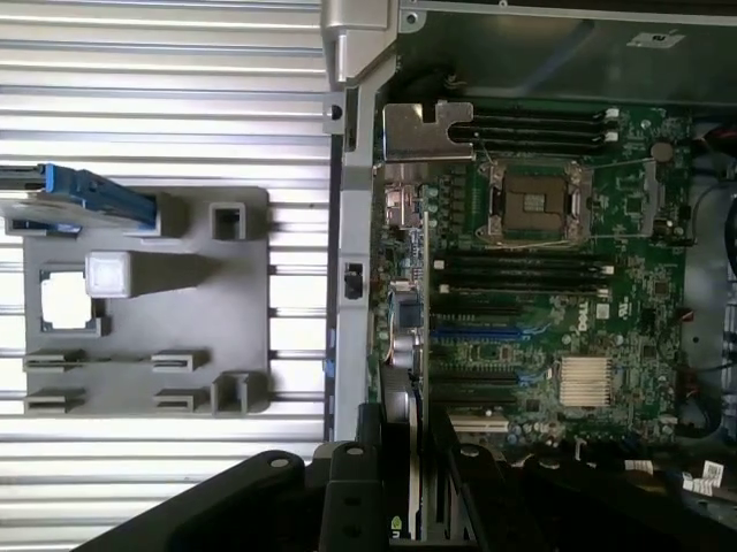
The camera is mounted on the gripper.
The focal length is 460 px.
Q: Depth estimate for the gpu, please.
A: About 149 mm.
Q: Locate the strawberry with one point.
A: No strawberry in this image.
